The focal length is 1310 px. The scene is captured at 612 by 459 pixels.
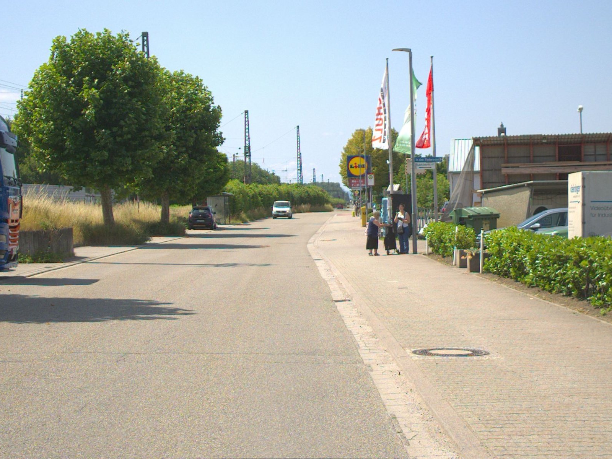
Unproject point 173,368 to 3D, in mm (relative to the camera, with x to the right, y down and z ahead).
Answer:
(-1258, 1317, 12430)

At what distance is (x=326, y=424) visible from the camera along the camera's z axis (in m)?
9.40

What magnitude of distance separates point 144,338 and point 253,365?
294 cm

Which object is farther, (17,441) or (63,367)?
(63,367)

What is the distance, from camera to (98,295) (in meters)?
22.7

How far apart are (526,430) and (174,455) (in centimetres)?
239

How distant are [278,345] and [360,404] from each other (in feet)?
13.8

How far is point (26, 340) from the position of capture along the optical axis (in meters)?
15.2

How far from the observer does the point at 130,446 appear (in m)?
8.46

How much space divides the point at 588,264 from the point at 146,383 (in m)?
10.1

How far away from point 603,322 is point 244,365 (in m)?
6.13

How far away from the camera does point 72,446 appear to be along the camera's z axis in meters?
8.39

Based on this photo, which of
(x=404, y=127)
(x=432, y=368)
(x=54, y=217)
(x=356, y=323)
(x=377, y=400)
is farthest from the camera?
(x=404, y=127)

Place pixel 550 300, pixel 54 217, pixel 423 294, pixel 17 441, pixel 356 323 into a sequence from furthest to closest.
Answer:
pixel 54 217 → pixel 423 294 → pixel 550 300 → pixel 356 323 → pixel 17 441

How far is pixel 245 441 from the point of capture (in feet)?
28.6

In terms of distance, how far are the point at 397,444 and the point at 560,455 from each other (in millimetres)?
1204

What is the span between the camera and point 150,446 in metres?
8.53

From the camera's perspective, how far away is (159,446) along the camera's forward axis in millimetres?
8504

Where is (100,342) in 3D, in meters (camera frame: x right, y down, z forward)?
(-2.35, 1.28, 14.90)

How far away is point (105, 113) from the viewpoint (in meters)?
53.5

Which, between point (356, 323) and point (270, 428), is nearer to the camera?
point (270, 428)

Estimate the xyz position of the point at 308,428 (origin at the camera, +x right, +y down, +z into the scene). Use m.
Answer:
(0.01, 1.39, 9.19)
